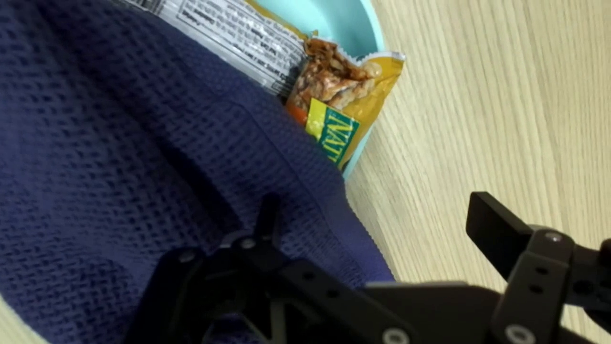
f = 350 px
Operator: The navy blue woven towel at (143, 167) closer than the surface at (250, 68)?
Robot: Yes
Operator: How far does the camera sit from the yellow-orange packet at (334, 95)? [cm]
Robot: 15.4 cm
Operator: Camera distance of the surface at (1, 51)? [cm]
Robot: 10.3 cm
